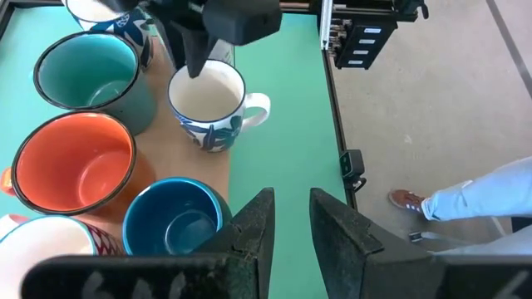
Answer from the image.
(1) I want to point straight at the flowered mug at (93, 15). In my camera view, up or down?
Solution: Up
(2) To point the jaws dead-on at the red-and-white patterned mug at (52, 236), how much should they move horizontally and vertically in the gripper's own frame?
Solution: 7.8 in left; 3.7 in down
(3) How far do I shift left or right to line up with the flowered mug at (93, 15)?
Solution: 8.8 in left
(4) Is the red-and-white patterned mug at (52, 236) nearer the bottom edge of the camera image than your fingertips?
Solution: Yes
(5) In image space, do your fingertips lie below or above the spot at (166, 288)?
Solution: Above
